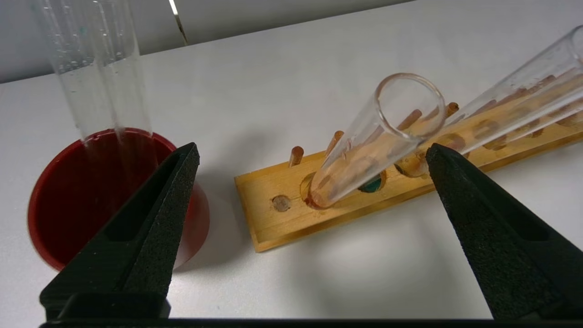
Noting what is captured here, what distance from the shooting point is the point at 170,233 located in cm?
9.3

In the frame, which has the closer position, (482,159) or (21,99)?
(482,159)

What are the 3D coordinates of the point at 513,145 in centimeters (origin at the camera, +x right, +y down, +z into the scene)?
(14.6, -1.1, 18.8)

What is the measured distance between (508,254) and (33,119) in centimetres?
34.8

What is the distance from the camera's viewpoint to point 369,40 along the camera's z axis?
1.049 feet

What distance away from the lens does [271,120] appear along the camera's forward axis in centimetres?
27.6

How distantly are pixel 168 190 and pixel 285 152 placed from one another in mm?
178

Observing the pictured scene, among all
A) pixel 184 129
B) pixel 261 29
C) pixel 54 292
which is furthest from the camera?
pixel 261 29

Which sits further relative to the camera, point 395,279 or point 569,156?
point 569,156

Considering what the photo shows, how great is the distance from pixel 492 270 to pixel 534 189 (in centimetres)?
25.5

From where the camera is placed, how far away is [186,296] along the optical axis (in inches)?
8.61

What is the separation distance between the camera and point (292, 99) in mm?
286

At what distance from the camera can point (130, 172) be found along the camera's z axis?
18.6 cm

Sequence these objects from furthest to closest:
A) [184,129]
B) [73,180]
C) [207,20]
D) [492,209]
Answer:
[207,20] → [184,129] → [73,180] → [492,209]

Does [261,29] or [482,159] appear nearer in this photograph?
[482,159]

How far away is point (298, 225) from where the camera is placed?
15.7cm

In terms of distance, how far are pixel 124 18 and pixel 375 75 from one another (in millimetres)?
241

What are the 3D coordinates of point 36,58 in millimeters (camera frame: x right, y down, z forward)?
(-230, -94, 266)

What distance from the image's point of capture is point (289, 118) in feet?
0.91

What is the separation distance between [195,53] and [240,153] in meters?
0.12

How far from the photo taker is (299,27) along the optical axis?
320 mm

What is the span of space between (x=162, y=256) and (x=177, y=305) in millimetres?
157

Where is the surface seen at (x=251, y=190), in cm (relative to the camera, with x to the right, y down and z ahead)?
(-2.0, 1.5, 16.1)
